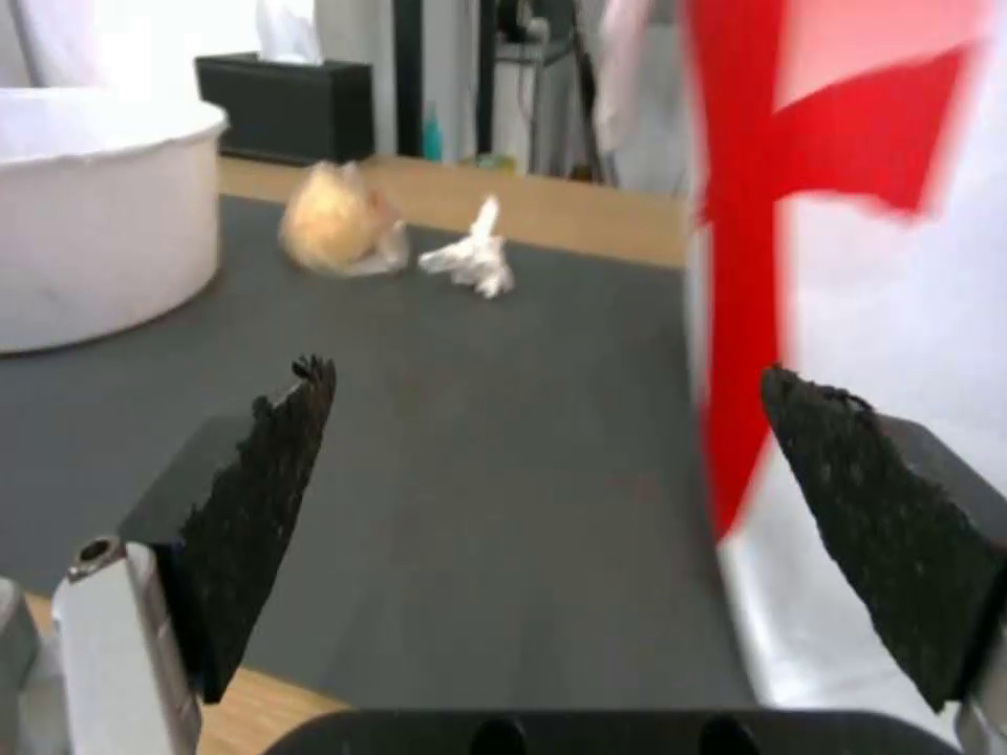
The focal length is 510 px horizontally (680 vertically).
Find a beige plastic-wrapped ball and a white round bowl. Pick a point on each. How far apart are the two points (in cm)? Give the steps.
Beige plastic-wrapped ball: pixel (334, 218), depth ~ 41.9 cm
White round bowl: pixel (110, 242), depth ~ 30.4 cm
Difference across the image ~ 10.4 cm
Depth difference = 41.9 - 30.4 = 11.5 cm
Total distance = sqrt(difference across the image**2 + depth difference**2) = sqrt(10.4**2 + 11.5**2) = 15.5 cm
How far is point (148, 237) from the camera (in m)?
0.322
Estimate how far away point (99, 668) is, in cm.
5.8
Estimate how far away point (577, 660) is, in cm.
19.9
